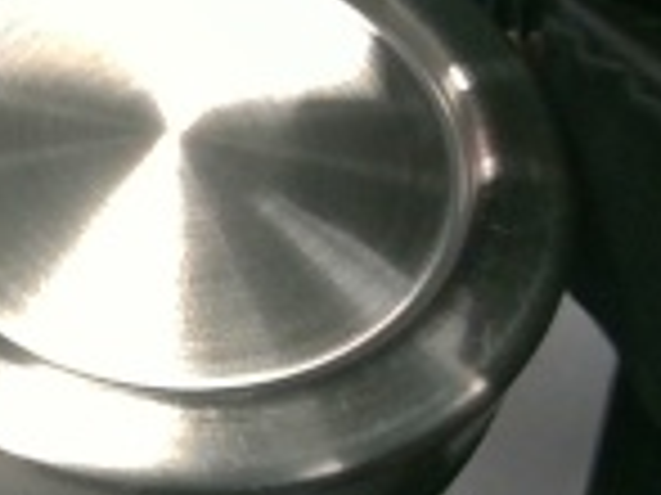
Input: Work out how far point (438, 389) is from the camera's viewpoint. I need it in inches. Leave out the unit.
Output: 3.2
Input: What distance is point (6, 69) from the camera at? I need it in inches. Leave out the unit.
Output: 3.5
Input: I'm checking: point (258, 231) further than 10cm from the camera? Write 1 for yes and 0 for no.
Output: 0
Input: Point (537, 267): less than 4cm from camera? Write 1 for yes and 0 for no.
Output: 0
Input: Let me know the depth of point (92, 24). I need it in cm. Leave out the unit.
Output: 9.2
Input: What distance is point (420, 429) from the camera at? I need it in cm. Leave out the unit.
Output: 7.9
